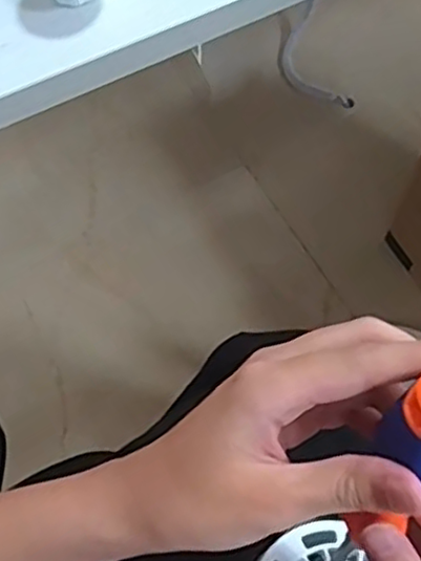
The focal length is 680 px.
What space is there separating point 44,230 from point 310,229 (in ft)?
1.51

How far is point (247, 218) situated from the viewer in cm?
117.0

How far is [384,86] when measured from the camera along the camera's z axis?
1241mm

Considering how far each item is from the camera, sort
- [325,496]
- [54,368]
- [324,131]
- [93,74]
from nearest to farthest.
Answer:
[325,496] < [93,74] < [54,368] < [324,131]

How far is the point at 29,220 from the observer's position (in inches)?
46.90

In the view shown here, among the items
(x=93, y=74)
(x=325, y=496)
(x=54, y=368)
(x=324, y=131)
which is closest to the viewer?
(x=325, y=496)

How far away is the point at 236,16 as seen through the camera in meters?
0.41

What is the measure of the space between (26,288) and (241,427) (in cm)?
92.5

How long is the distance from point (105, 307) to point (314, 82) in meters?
0.59

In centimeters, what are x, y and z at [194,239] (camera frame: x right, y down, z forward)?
(-2.7, -7.2, 117.3)

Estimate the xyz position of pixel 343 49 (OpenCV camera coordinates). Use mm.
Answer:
(254, -439, 1268)

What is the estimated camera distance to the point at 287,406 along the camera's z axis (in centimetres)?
27.3

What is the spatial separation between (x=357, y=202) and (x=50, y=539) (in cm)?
92.8

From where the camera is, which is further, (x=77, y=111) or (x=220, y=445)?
(x=77, y=111)

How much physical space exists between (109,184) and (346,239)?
423 mm

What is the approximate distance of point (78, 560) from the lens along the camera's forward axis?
1.028ft

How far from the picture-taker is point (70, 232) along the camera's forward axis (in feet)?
3.87

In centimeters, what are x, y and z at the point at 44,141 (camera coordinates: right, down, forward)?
(-31.2, -26.2, 124.6)

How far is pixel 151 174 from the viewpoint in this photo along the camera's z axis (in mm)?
1195

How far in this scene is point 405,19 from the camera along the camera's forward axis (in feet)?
3.97

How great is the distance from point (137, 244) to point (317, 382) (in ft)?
3.04

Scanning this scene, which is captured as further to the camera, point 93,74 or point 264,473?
point 93,74

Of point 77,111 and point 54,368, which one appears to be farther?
point 77,111
